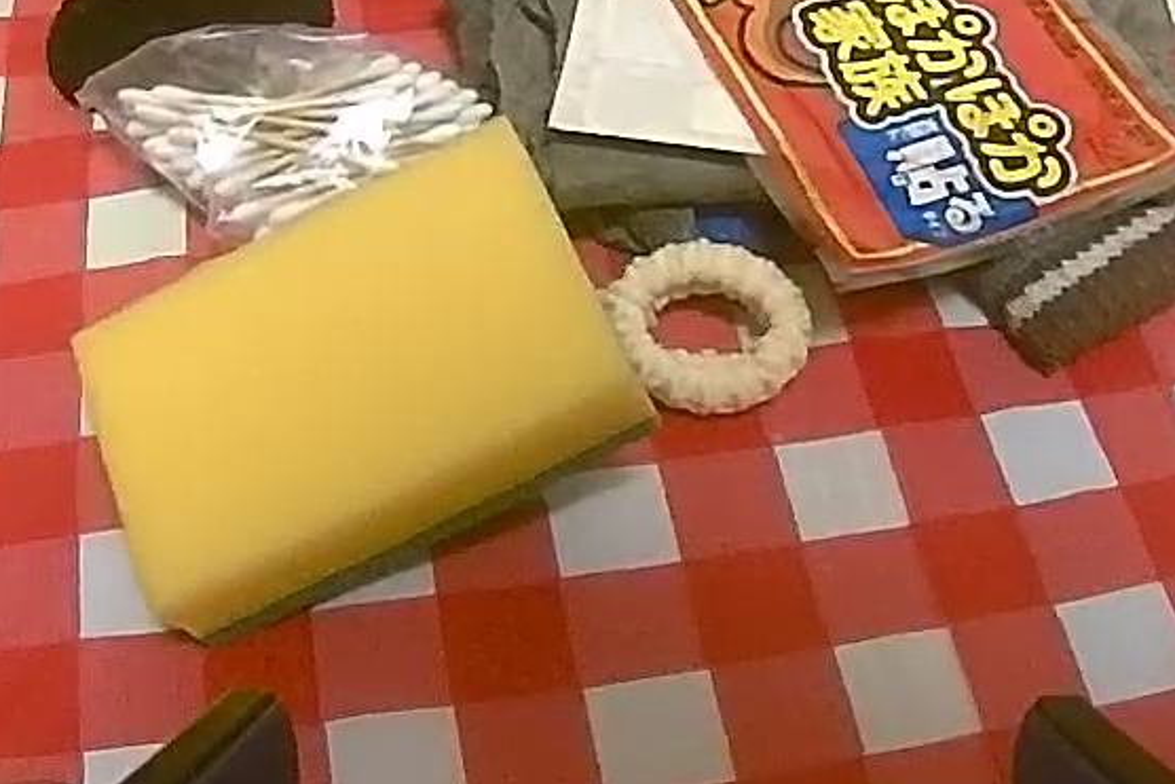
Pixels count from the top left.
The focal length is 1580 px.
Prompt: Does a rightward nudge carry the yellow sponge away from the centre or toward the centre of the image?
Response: toward the centre

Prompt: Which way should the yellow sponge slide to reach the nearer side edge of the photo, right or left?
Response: left

